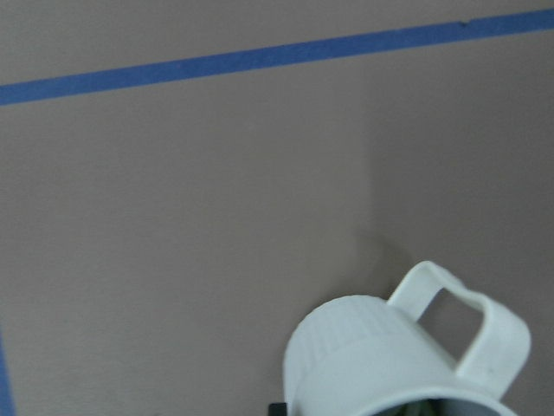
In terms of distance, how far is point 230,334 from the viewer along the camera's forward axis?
21.8cm

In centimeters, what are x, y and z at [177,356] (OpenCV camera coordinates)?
(-5.5, 8.0, 22.0)

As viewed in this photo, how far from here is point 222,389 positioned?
22.1 centimetres

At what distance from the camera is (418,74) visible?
20.5 centimetres

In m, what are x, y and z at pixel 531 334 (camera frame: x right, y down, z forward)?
(0.138, 0.068, 0.218)

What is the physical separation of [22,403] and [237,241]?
15.1 cm

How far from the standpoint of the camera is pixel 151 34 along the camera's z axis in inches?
7.99

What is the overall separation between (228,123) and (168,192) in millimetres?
48

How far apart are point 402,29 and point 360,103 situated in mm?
42

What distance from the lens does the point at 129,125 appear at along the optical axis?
0.21 meters

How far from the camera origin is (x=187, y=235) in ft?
0.70

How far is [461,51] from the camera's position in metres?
0.20

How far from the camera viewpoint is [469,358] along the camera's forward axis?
0.16 metres

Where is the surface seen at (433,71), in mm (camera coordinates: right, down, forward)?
(79, -71, 205)

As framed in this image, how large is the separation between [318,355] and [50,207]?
15.6 cm

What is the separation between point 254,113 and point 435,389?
14.7 centimetres

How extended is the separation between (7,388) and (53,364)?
30 millimetres

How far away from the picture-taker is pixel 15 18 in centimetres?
20.2
